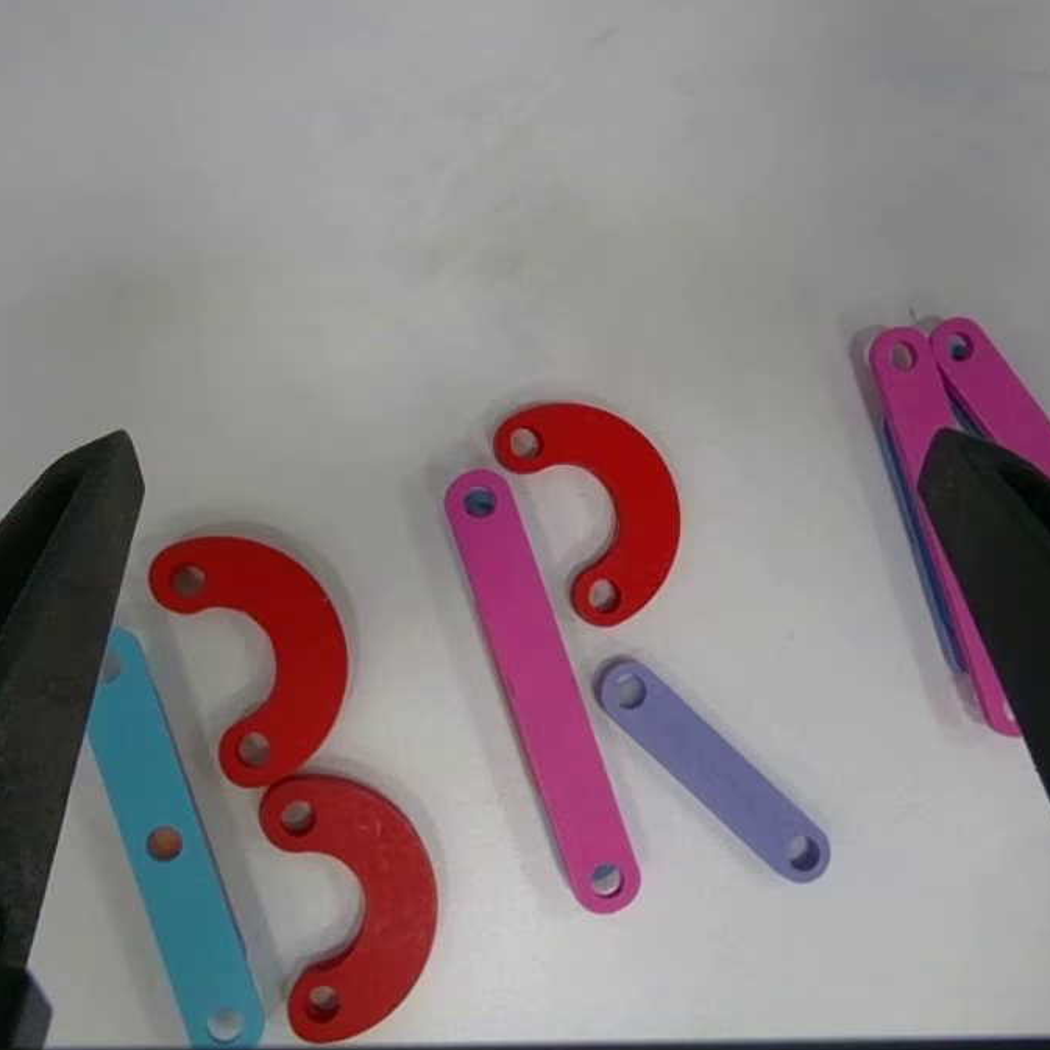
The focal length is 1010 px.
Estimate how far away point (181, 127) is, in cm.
30.3
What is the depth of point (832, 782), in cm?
30.6
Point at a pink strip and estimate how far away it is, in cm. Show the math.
Pixel: (493, 548)
Edge pixels: (468, 472), (614, 911)
Span in the image = √((614 - 468)² + (911 - 472)²) = 463 px
True span ≈ 13.1 cm
Depth = focal length · true span / span in the image = 1010 · 13.1 / 463 = 28.6 cm
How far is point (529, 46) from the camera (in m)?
0.32
